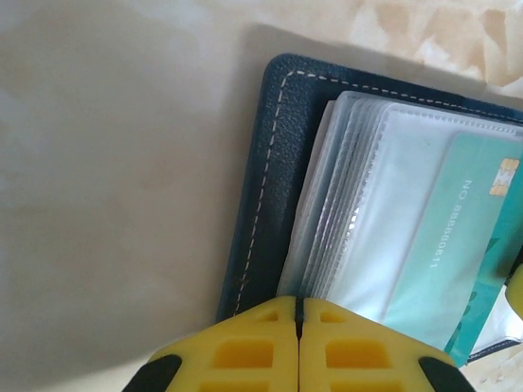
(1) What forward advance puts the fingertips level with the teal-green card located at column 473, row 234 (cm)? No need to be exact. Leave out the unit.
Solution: 2
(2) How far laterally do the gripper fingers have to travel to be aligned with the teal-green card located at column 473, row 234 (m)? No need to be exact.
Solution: right 0.05
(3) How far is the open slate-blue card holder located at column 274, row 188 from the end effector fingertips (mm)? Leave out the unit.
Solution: 36
